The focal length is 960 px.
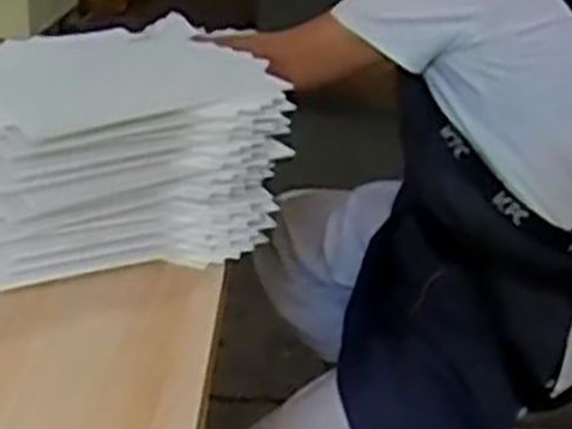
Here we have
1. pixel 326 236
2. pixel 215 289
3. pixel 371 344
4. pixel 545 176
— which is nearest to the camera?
pixel 215 289

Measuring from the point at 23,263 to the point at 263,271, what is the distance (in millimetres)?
734

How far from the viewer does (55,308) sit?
81.7 centimetres

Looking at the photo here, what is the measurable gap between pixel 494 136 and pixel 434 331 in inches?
9.38

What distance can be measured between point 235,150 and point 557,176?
39.7 centimetres

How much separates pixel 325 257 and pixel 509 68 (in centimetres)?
51.1

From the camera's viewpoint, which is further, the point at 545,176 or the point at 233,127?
the point at 545,176

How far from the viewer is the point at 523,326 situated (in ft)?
3.720

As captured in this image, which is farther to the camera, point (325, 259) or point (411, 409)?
point (325, 259)

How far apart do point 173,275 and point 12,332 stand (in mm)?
171

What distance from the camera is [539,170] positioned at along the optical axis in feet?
3.597

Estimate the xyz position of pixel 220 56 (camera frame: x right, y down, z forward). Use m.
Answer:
(-0.071, -0.170, 1.027)

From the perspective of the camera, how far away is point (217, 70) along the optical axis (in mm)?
993

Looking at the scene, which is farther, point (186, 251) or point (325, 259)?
point (325, 259)

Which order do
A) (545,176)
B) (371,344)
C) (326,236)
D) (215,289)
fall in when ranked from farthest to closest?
1. (326,236)
2. (371,344)
3. (545,176)
4. (215,289)

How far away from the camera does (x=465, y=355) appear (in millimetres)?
1134

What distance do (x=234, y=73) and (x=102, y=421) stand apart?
1.360 ft

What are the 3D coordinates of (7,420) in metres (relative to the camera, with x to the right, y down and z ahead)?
(-0.204, 0.151, 0.690)

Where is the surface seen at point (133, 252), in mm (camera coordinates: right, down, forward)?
(-142, 35, 884)

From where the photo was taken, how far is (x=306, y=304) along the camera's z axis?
151.1 cm

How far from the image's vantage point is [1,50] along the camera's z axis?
1.008 meters

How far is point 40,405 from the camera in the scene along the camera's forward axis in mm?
708

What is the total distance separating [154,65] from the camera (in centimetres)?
103.3
